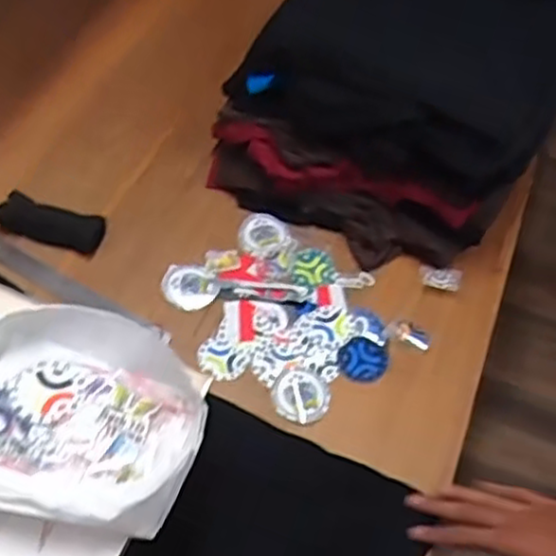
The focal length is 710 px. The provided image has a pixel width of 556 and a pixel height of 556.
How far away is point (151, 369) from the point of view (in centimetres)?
56.5

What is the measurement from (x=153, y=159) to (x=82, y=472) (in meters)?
0.476

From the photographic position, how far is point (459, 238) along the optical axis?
2.732ft

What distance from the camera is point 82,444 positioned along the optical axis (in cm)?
52.6

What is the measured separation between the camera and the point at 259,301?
0.815 meters

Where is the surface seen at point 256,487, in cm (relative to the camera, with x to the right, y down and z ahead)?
(-2.1, 20.6, 69.5)

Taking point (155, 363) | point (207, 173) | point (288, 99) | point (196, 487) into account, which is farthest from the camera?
point (207, 173)

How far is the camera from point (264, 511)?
27.40 inches

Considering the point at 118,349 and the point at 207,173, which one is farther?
the point at 207,173

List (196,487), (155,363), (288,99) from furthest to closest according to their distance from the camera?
(288,99), (196,487), (155,363)

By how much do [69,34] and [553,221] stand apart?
127.1cm

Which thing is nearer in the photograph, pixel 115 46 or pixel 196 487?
pixel 196 487

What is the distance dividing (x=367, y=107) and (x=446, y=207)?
0.473ft

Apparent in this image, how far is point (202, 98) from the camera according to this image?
1.395 m

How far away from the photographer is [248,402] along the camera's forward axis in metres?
0.739

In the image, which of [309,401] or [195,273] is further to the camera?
[195,273]

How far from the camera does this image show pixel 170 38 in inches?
52.50

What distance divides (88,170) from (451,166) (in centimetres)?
42.7

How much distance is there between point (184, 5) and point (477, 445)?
3.488 feet

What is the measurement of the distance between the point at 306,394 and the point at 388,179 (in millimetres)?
263

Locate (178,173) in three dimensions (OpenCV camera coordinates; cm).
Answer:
(-12.6, -13.2, 90.2)

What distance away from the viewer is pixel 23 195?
2.777 feet

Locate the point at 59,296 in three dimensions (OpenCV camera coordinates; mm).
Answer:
(-244, 21, 786)
